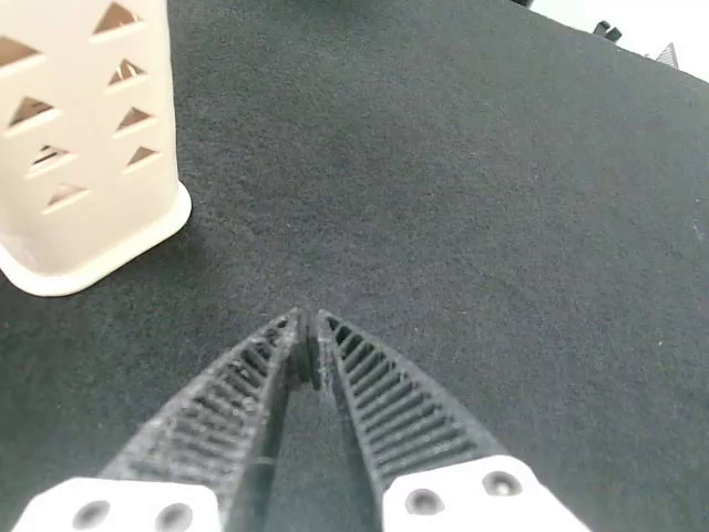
Prompt: Please identify which of point (64, 73) and point (328, 232) is nearest the camera.
1) point (64, 73)
2) point (328, 232)
Response: 1

Prompt: Tell me if point (191, 55) is nearer to the camera than 100 millimetres.
1) Yes
2) No
Response: 2

Prompt: What's the range from the camera to point (411, 43)?
1) 324 millimetres
2) 608 millimetres
3) 92 millimetres
4) 173 millimetres
Response: 1

Prompt: From where this photo was taken, how far away is point (658, 491)?
1) 102 millimetres
2) 662 millimetres
3) 355 millimetres
4) 191 millimetres
Response: 4

Prompt: What's the depth of point (427, 143) in this frame?
1) 274 millimetres
2) 168 millimetres
3) 446 millimetres
4) 727 millimetres
Response: 1

